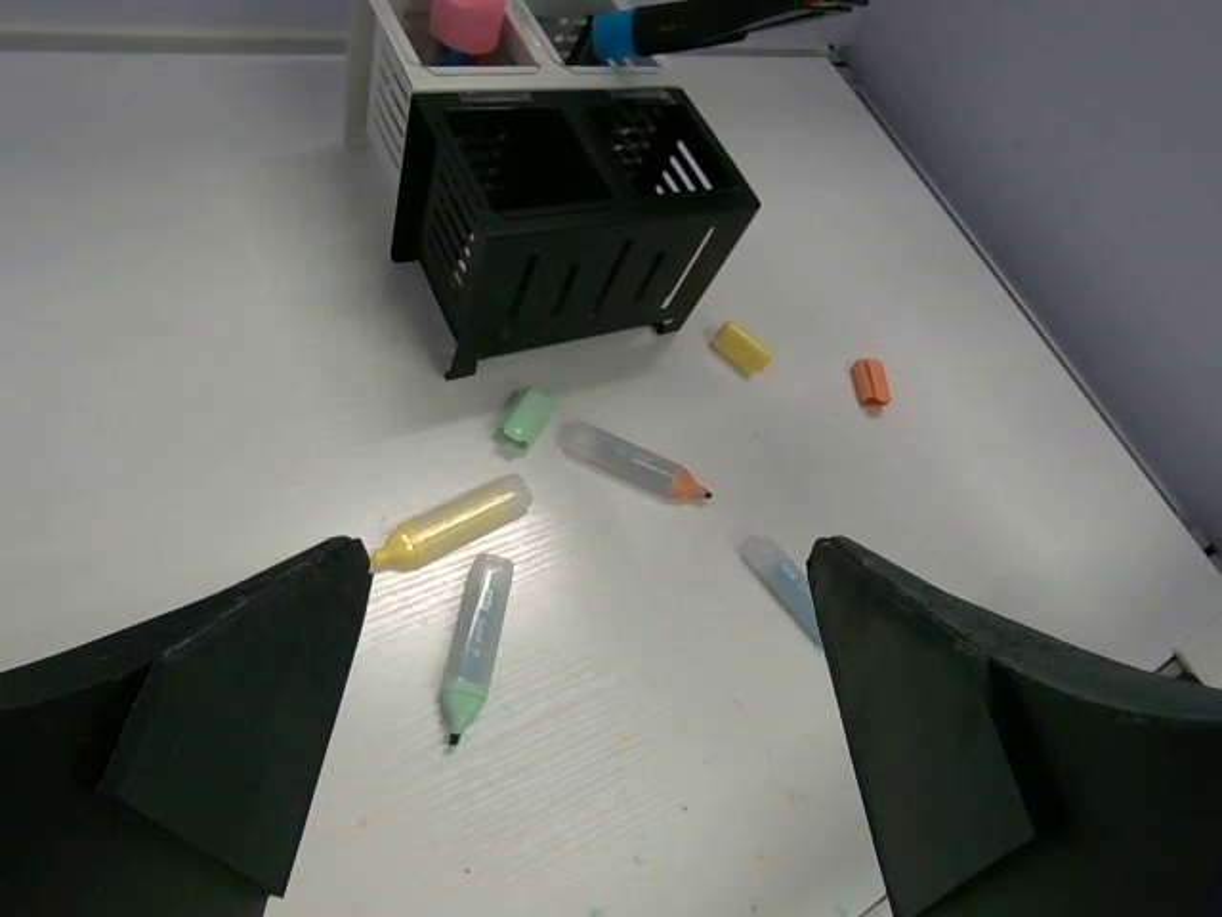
Which of the light blue marker at <781, 579> or the yellow cap at <743, 344> would a wiper moving downward from the image's top border reach sooner?
the yellow cap

If a torch held at the camera lights two identical objects, which ends up lit more strongly, the orange cap at <873, 383> or the green marker at <472, 640>?
the green marker

If a sheet slid horizontally across the camera's lens and covered the green marker at <472, 640> before the light blue marker at <781, 579>, which side did it come in from, right or left?
left

Scanning the image left to right, which of the orange cap at <873, 383> or the green cap at <526, 413> would the arm reach last?
the orange cap

If motion from the orange cap at <873, 383>'s position to the green marker at <472, 640>'s position continued one more equal step, would it end up to the right or left of the green marker at <472, 640>?
left

